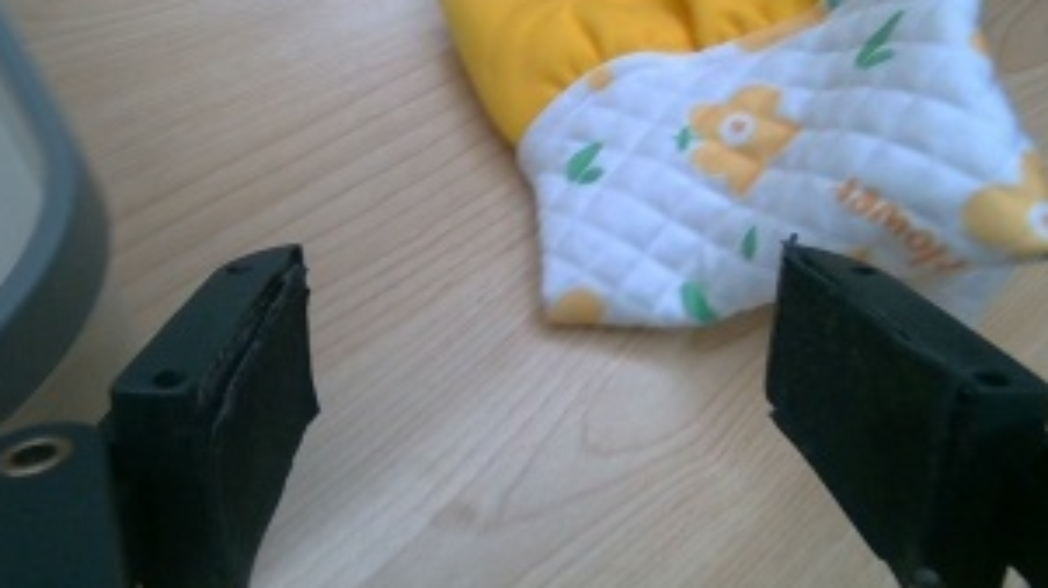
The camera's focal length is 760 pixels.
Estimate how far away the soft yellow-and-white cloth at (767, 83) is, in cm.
18.9
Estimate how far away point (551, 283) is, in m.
0.199
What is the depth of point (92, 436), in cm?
6.8
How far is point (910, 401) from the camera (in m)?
0.075
